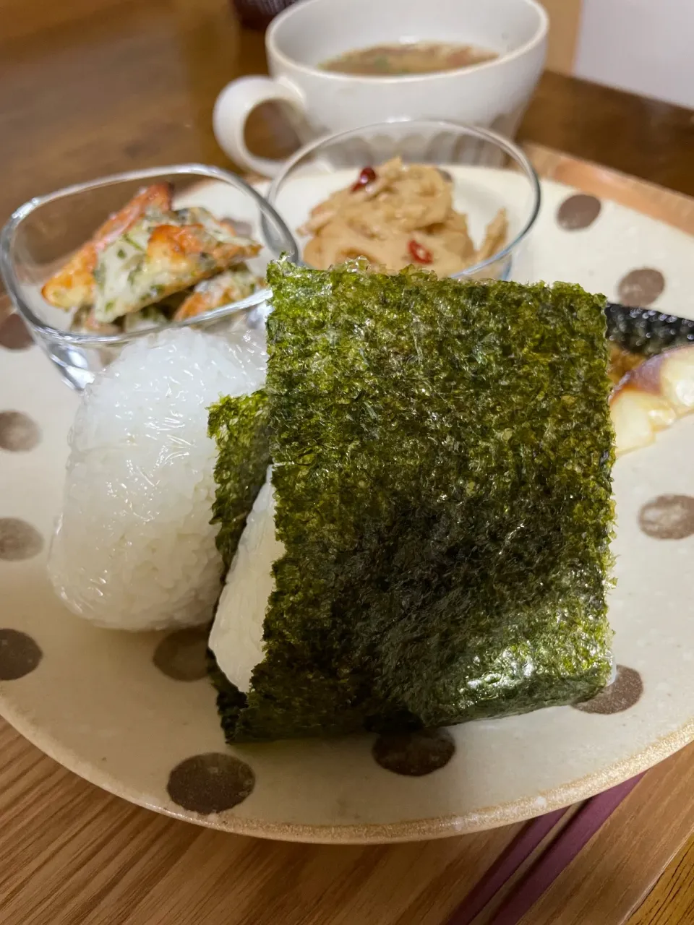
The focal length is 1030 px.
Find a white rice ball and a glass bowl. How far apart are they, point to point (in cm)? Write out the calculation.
White rice ball: at (148, 483), depth: about 25.4 cm
Glass bowl: at (423, 144), depth: about 37.5 cm
Difference in the image plane: about 14.4 cm
Depth difference = 37.5 - 25.4 = 12.1 cm
Straight-line distance = sqrt(difference in the image plane^2 + depth difference^2) = sqrt(14.4^2 + 12.1^2) = 18.8 cm
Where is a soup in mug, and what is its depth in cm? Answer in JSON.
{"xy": [408, 58], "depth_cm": 44.2}
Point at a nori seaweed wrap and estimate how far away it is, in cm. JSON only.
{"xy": [425, 505], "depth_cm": 22.1}
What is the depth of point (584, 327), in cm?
22.7
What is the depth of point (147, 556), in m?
0.25
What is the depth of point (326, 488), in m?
0.22
